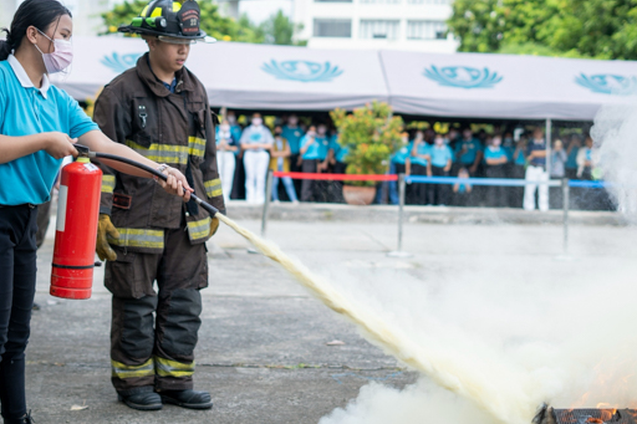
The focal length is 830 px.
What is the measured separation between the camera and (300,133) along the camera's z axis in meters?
17.7

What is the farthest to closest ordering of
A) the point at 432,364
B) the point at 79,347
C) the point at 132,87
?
the point at 79,347 > the point at 132,87 > the point at 432,364

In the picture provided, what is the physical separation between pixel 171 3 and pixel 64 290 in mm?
1666

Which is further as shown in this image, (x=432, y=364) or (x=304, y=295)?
(x=304, y=295)

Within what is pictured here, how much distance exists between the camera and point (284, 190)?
18067 mm

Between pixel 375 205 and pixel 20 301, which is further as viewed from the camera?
pixel 375 205

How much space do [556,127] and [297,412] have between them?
15.3m

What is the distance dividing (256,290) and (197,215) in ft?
12.1

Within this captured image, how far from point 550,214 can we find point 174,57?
499 inches

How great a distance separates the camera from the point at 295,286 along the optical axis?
27.1ft

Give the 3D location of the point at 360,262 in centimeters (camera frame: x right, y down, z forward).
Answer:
(50, 62, 1011)

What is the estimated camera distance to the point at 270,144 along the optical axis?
53.8ft

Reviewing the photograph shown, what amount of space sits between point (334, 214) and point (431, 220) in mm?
1842

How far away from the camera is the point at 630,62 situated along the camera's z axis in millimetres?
18805

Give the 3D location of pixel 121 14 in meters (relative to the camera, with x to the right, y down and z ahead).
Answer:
(-7.97, -7.99, 33.46)

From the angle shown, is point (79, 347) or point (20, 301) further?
point (79, 347)

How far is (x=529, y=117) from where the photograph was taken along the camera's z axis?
55.9 feet

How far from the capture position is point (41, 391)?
4.47 m

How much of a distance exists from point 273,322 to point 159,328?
7.27 feet

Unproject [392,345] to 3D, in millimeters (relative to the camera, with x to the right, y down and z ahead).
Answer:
(297, 534, 3347)

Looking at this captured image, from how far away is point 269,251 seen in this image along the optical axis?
357 centimetres

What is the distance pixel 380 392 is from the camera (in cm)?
376

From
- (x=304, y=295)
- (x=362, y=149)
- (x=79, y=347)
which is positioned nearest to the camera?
(x=79, y=347)
